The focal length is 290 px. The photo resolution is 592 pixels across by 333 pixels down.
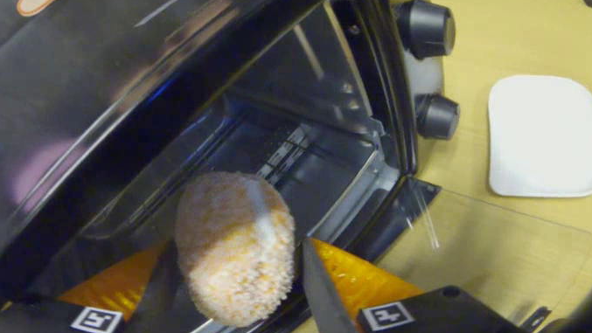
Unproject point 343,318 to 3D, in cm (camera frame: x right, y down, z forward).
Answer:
(1.7, 5.6, 7.9)

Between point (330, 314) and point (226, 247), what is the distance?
0.169ft

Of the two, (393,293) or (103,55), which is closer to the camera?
(393,293)

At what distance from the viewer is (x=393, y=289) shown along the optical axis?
0.094m

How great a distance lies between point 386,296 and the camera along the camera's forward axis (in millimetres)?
90

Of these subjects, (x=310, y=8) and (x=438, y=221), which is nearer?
(x=310, y=8)

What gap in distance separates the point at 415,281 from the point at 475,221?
2.58 inches

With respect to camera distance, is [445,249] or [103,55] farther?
[103,55]

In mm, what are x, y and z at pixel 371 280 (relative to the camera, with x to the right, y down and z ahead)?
(31, 52, 102)

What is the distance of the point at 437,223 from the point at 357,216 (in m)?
0.068

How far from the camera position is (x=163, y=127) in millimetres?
57

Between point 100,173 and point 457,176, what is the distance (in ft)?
0.784

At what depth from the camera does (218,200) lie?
0.405ft

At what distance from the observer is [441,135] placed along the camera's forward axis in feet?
0.542

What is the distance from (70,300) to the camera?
63mm

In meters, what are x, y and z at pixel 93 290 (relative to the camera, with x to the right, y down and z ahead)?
(-0.069, 0.056, 0.075)

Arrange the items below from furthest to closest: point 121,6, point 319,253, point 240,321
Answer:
point 121,6 > point 319,253 > point 240,321

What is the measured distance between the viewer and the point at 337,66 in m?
0.144

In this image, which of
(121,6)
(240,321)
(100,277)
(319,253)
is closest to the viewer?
(100,277)

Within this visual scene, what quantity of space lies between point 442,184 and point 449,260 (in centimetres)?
7.1

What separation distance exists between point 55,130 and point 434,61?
1.872ft

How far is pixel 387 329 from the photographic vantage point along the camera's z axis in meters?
0.065

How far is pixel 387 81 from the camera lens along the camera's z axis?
129 mm
